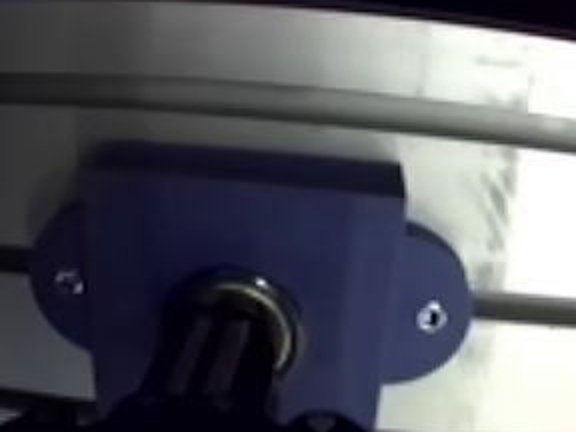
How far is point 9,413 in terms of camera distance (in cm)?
23.1

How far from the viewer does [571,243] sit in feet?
0.64

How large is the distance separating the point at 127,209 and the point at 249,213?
0.03m

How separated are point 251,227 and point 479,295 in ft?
0.23

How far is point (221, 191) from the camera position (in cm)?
17.4

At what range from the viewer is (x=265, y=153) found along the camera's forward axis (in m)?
0.19

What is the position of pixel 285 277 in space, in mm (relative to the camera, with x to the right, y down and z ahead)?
(-1, 14, 179)

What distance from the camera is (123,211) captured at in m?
0.18

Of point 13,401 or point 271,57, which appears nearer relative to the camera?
point 271,57

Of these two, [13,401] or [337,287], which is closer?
[337,287]

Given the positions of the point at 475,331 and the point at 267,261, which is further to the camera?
the point at 475,331

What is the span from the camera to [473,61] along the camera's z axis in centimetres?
18.0

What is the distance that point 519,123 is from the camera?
18.8 cm

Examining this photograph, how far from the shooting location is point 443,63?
18.1 centimetres

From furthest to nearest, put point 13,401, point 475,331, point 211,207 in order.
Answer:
1. point 13,401
2. point 475,331
3. point 211,207

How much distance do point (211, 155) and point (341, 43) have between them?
0.136 feet

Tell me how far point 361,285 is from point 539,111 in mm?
62

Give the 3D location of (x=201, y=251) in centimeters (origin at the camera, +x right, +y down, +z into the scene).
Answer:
(-2.0, 0.8, 17.9)

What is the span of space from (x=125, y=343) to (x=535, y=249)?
0.358 ft

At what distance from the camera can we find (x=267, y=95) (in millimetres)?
191

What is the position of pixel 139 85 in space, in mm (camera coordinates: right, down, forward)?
(-38, -34, 193)

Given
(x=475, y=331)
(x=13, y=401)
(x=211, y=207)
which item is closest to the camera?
(x=211, y=207)
